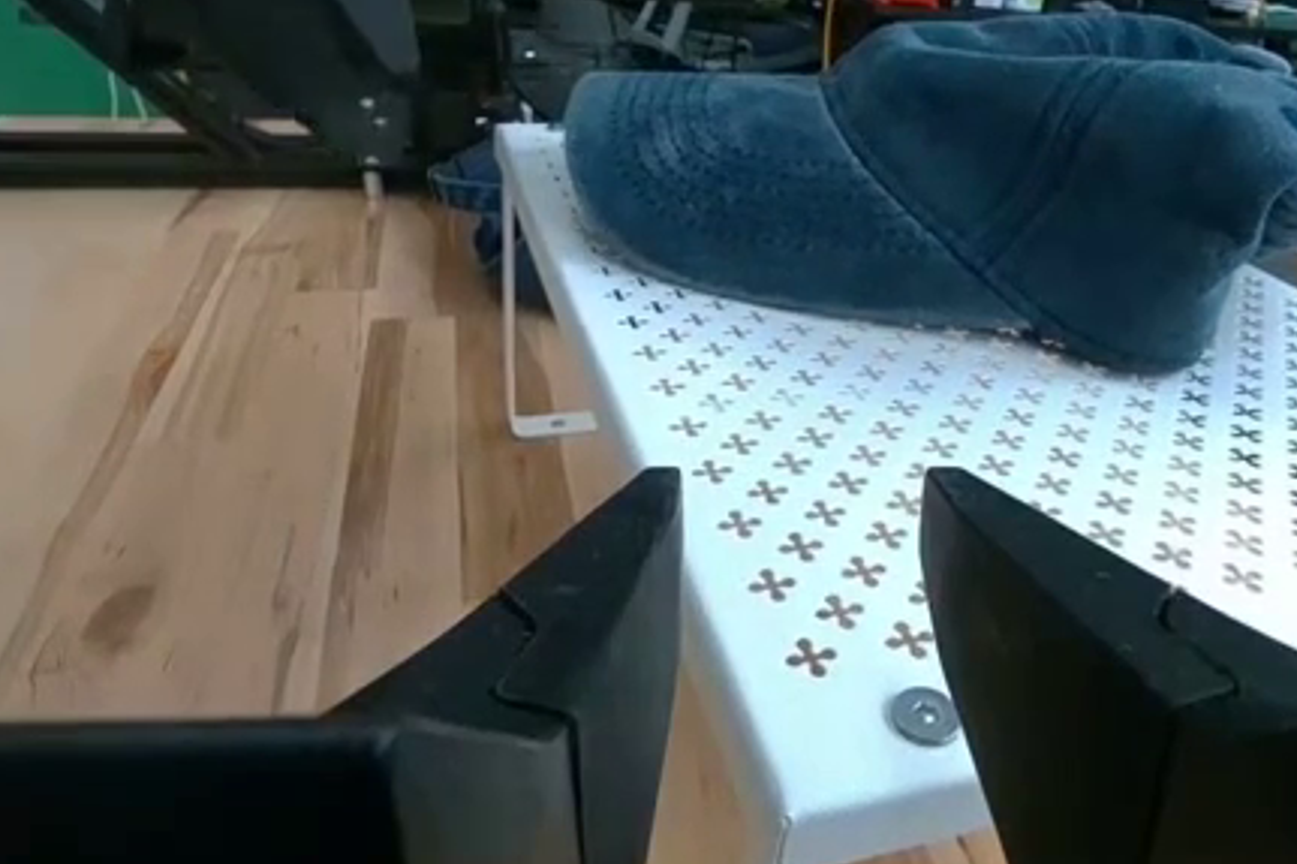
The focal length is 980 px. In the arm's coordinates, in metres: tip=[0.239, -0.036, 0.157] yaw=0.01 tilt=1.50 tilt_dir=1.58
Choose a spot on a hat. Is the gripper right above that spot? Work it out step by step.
Hat: pixel (1036, 173)
Where the gripper would land: (788, 716)
Gap right in the picture ≈ 0.067 m
Gap up in the picture ≈ 0.149 m
Picture right, in the arm's axes = (cos(yaw), sin(yaw)) = (cos(0.01), sin(0.01)) = (1.000, 0.010)
Picture up, in the arm's axes = (-sin(yaw), cos(yaw)) = (-0.010, 1.000)
Move = gap right · picture right + gap up · picture up = 0.067 · (1.000, 0.010) + 0.149 · (-0.010, 1.000) = (0.066, 0.150) m
Target = tip + move = (0.239, -0.036) + (0.066, 0.150) = (0.305, 0.114) m
Length of the move = √(0.066² + 0.150²) = 0.164 m
Lined up (within 0.02 m)? 0.164 ≥ 0.02, so no
